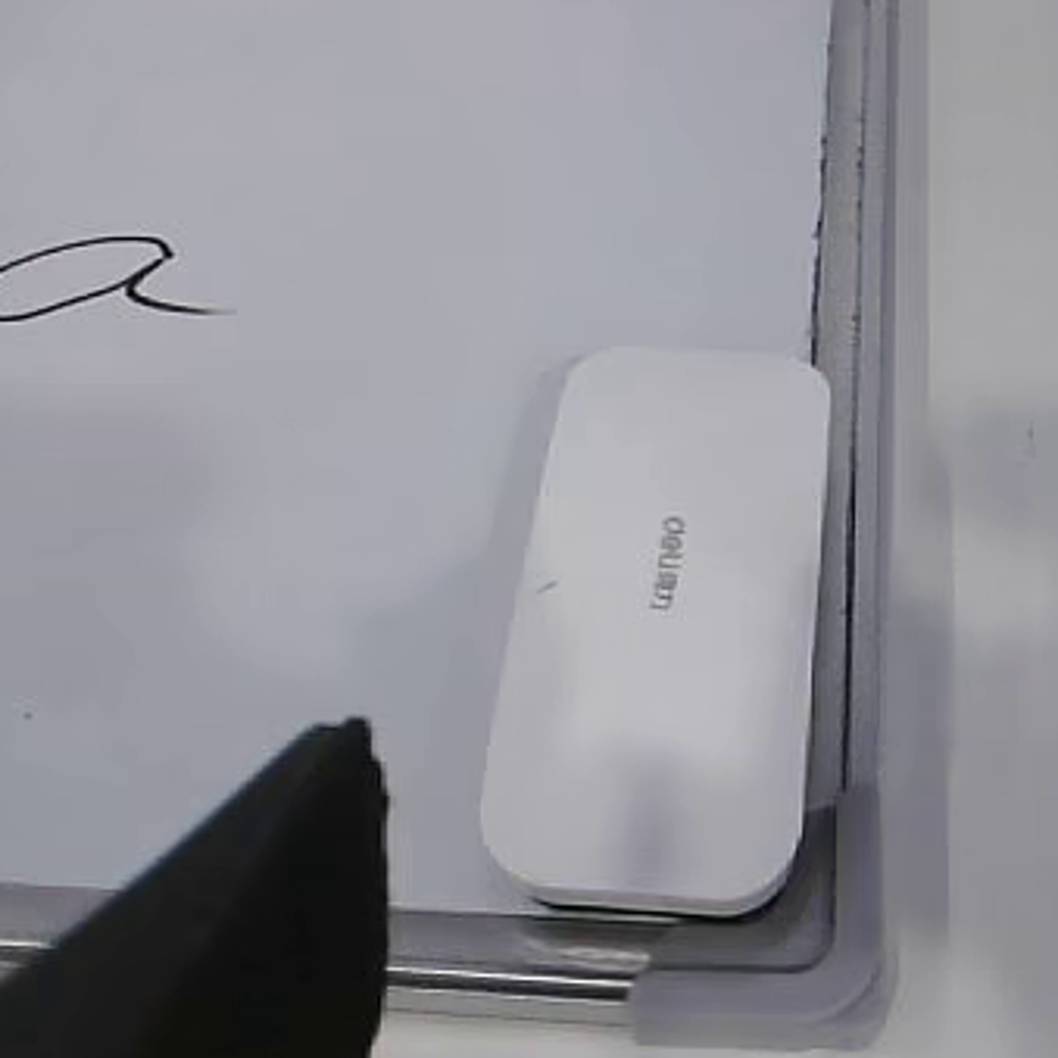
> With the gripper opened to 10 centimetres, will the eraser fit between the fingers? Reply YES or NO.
YES
